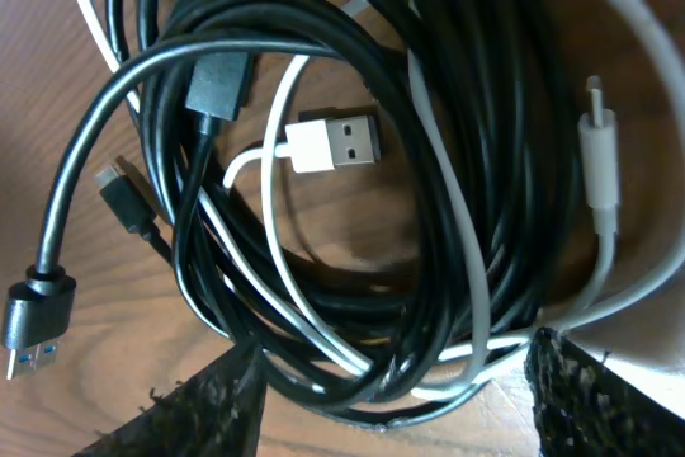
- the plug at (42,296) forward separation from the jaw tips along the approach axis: 14 mm.
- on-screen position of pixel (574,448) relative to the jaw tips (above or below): Below.
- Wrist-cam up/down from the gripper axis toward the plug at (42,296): Up.
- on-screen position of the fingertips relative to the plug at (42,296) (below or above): Below.
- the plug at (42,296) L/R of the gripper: Left.
